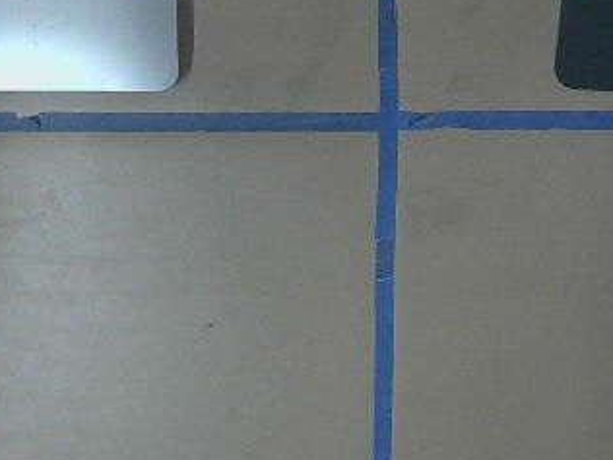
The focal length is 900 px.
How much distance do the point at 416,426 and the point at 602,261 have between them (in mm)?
135

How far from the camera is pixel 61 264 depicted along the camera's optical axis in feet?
1.578

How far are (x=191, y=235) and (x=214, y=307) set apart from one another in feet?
0.135

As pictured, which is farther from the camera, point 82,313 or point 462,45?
point 82,313

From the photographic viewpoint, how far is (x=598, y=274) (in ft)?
1.562

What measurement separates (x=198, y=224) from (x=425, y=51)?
148mm

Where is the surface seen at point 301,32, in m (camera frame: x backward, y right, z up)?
(-0.449, -0.002, 0.100)

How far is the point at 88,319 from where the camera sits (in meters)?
0.488

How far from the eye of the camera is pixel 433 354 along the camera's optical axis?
1.603ft

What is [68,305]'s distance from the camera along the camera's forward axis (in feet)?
1.596

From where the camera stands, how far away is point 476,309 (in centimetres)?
48.2

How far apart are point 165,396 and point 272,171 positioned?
0.139 metres

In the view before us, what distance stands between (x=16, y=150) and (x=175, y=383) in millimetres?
150

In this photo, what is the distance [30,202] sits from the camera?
1.553 ft

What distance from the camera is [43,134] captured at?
465 millimetres

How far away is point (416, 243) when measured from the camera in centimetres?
47.4

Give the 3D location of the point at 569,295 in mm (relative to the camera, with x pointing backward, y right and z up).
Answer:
(-479, 141, -35)

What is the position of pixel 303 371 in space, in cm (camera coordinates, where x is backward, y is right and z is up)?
(-49.3, -0.1, -7.7)

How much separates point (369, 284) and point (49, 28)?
21.0cm

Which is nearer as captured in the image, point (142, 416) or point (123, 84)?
point (123, 84)

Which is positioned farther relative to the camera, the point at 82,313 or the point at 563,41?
the point at 82,313
